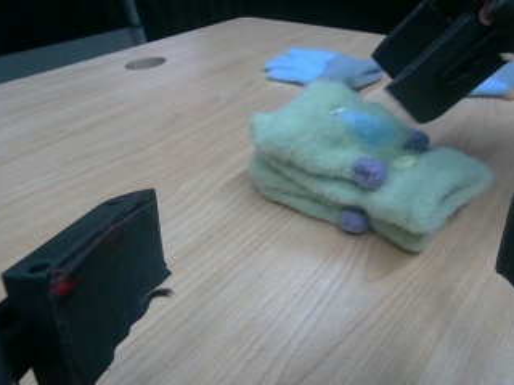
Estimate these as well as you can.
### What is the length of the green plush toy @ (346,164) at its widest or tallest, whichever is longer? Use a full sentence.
The longest measurement of the green plush toy @ (346,164) is around 0.109 m.

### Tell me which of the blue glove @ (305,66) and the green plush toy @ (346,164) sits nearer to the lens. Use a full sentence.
Comparing the blue glove @ (305,66) with the green plush toy @ (346,164), the nearer to the camera is the green plush toy.

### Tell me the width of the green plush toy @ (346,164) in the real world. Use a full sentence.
The span of the green plush toy @ (346,164) from edge to edge is 0.063 m.

